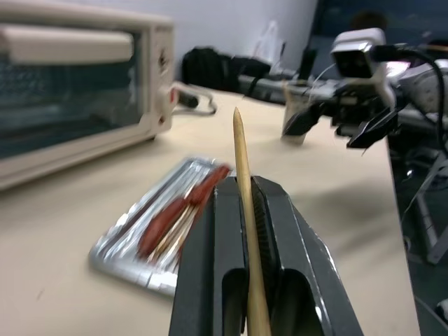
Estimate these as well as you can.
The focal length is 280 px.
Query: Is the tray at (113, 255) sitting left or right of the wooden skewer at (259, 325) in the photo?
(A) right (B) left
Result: (B)
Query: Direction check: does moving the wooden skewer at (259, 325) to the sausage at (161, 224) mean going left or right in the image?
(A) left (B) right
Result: (A)
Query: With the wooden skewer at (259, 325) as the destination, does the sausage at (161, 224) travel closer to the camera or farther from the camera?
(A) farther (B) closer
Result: (B)
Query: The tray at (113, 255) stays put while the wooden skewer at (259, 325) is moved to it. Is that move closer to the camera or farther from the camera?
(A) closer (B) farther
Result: (B)
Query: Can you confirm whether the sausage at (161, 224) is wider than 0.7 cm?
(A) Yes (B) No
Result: (A)
